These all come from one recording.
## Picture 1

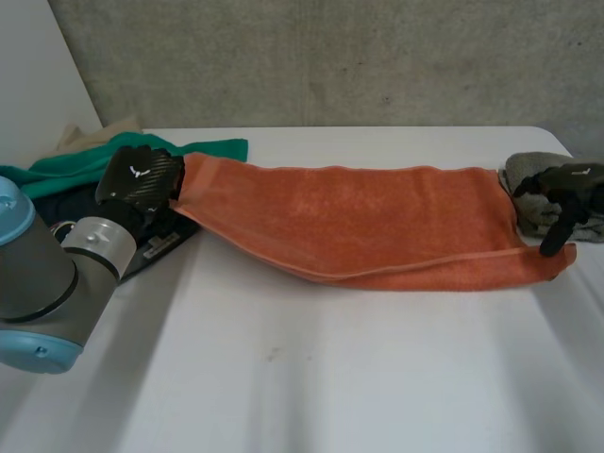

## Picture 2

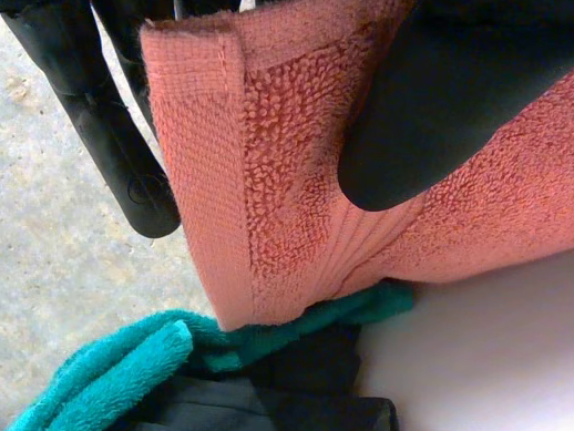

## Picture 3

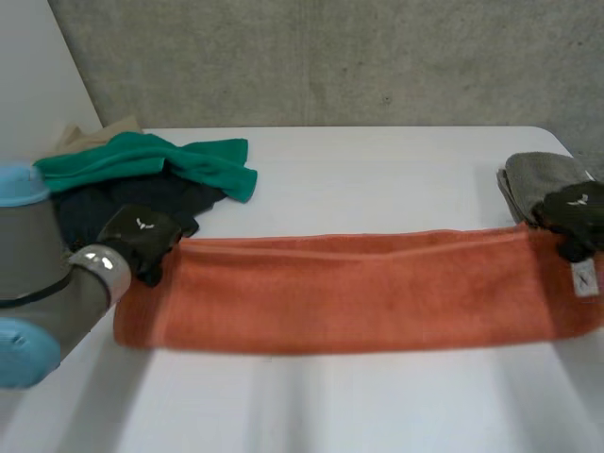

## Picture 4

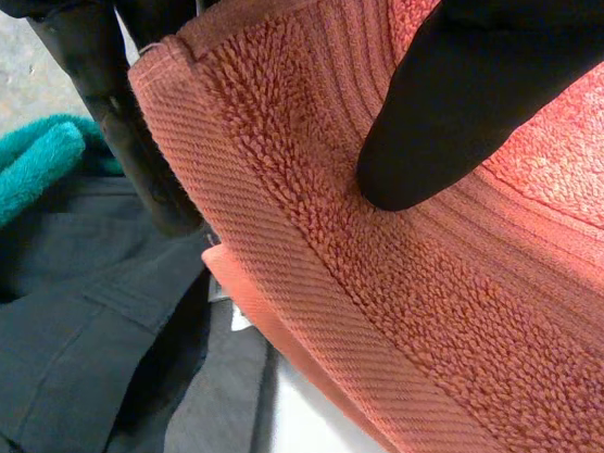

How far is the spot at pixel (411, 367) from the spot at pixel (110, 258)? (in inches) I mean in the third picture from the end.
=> 17.7 inches
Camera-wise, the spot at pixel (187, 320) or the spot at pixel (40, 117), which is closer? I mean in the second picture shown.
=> The spot at pixel (187, 320)
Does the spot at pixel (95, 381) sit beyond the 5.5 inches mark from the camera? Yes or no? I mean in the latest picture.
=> Yes
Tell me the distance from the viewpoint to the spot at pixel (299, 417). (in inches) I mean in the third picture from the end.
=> 10.1 inches
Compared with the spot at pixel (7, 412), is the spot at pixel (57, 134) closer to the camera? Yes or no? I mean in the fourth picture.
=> No
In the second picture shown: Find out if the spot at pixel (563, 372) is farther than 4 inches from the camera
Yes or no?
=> Yes
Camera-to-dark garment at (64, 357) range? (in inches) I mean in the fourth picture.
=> 7.6 inches
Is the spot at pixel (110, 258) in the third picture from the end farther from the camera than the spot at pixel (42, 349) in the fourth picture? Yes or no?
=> Yes
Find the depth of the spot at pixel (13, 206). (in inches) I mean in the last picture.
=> 9.4 inches
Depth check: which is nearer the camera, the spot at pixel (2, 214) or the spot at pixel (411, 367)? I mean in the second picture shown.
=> The spot at pixel (411, 367)
